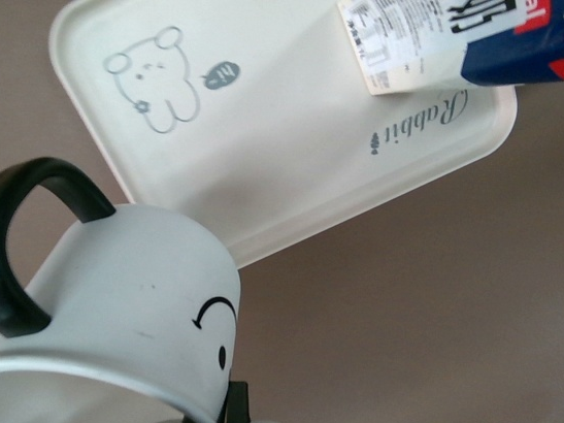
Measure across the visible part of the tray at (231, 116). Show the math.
True size ≈ 32.8 cm
Edge pixels: (91, 133), (508, 133)
Apparent size = 508 - 91 = 417 px
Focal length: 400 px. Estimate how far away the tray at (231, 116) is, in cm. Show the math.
Distance from the camera = focal length * true size / apparent size = 400 * 32.8 / 417 = 31.5 cm
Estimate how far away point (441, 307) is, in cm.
37.6
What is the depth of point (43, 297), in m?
0.115
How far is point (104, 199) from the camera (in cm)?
14.3
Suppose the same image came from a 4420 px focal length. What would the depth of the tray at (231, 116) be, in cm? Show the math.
Distance from the camera = focal length * true size / apparent size = 4420 * 32.8 / 417 = 347.7 cm
